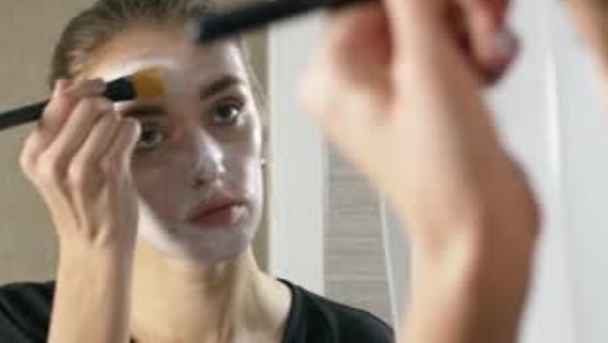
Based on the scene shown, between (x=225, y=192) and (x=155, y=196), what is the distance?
43 millimetres

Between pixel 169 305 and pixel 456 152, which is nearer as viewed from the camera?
pixel 456 152

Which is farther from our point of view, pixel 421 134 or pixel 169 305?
pixel 169 305

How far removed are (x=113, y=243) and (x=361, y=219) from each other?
6.2 inches

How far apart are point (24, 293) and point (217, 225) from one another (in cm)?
12

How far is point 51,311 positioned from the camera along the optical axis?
0.86 metres

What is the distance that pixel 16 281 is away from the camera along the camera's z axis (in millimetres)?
877

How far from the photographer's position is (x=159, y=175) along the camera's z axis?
2.83 feet

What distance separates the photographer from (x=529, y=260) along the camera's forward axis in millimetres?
530

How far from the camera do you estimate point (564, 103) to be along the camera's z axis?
3.07 ft

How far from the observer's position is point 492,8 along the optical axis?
55 centimetres

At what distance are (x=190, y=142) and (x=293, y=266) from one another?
0.33 ft

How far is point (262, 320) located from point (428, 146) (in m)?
0.39

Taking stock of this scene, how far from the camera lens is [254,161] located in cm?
88

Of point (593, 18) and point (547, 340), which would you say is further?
point (547, 340)

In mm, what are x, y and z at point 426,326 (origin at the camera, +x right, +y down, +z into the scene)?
(45, 56, 515)

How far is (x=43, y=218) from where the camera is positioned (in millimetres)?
861

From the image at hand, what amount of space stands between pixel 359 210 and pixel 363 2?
0.36 meters

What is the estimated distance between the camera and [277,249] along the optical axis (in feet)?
2.89

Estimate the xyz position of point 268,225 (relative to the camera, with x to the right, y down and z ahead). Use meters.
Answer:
(-0.02, 0.03, 0.88)

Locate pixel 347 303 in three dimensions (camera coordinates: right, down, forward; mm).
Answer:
(28, 83, 902)
